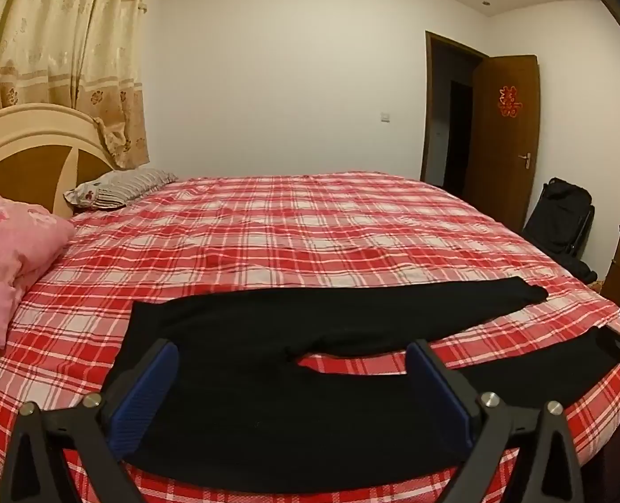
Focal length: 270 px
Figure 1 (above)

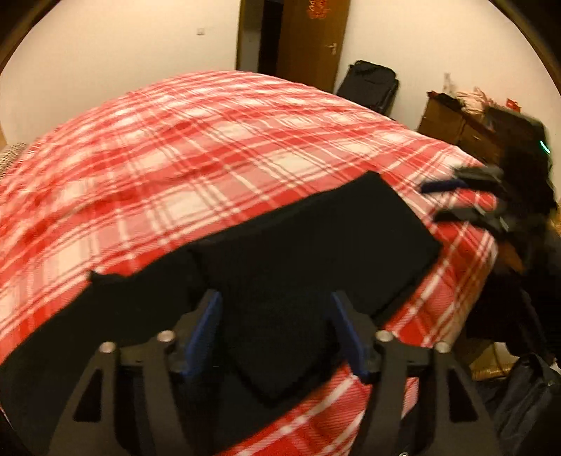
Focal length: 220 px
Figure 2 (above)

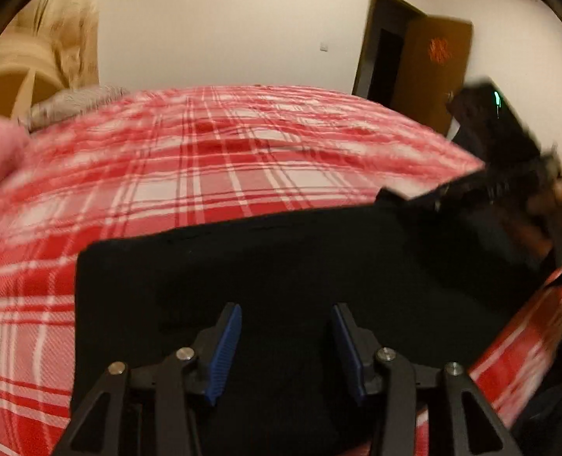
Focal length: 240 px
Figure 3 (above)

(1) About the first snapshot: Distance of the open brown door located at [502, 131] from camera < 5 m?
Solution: yes
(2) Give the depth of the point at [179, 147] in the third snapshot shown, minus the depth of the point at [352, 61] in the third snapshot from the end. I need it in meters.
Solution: -1.67 m
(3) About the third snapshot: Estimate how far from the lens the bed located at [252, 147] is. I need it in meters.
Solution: 0.32 m
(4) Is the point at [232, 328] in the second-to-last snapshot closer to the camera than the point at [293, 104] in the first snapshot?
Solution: yes
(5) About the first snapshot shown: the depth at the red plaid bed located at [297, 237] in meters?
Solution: 0.71 m
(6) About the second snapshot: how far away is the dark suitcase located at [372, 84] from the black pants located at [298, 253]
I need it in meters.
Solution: 2.35 m
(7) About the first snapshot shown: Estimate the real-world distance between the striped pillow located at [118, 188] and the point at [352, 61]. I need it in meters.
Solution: 2.14 m
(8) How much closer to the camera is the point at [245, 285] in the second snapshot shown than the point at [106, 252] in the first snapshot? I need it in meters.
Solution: 0.40 m
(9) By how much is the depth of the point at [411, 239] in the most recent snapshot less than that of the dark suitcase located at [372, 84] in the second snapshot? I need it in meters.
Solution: 1.43 m
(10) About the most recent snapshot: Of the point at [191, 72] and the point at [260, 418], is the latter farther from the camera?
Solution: no
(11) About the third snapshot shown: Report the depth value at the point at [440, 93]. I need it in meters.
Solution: 1.94 m
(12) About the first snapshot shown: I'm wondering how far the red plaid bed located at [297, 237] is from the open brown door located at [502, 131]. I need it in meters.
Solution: 2.76 m
